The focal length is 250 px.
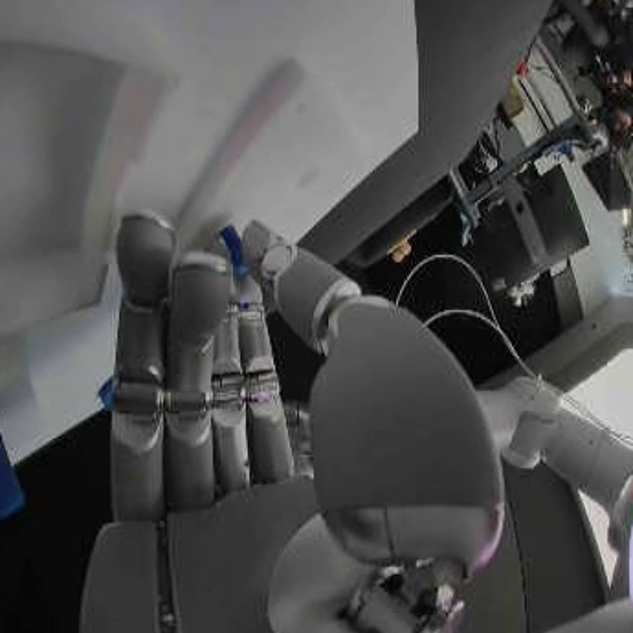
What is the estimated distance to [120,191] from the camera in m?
0.059

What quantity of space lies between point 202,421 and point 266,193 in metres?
0.096

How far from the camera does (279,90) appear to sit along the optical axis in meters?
0.073

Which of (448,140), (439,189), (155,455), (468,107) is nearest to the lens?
(155,455)

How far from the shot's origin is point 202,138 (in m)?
0.069

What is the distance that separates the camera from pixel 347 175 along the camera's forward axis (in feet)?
0.593

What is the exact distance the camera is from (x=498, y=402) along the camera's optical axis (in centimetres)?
33.7

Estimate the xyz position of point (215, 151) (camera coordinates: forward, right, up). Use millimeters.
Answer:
(77, -35, 49)

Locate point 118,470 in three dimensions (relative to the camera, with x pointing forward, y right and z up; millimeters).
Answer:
(58, -65, -41)

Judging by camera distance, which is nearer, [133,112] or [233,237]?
[133,112]

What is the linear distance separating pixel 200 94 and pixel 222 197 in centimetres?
4.8

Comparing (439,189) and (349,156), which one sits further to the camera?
(439,189)

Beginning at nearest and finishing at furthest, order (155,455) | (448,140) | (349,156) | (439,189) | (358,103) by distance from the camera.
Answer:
(155,455) < (358,103) < (349,156) < (448,140) < (439,189)

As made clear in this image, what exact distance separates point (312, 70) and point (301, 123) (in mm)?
23

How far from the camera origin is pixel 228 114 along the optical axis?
68 mm

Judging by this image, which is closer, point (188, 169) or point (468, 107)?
point (188, 169)

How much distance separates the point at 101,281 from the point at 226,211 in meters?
0.065

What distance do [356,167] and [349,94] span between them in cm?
8.6

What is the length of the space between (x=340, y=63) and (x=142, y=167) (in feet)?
0.253

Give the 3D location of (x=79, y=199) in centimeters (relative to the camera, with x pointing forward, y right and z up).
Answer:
(4.8, -6.8, 2.9)

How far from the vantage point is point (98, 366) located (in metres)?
0.140

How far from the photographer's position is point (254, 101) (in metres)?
0.070

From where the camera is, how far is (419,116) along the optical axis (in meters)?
0.169
